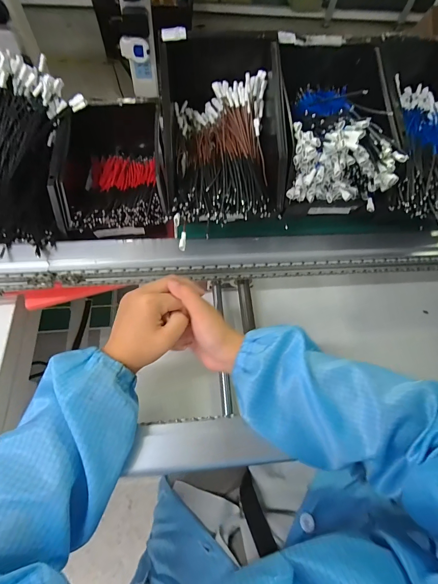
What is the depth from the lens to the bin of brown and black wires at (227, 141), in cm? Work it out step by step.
Opposite edges: (220, 36), (220, 222)
True size across the view: about 26.5 cm
Size in pixels = 222 - 36 = 186 px
Focal length: about 290 px
Distance from the camera = focal length * true size / size in pixels = 290 * 26.5 / 186 = 41.3 cm
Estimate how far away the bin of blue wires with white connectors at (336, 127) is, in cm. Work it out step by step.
Opposite edges: (367, 44), (367, 211)
True size across the view: about 23.9 cm
Size in pixels = 211 - 44 = 167 px
Distance from the camera = focal length * true size / size in pixels = 290 * 23.9 / 167 = 41.5 cm
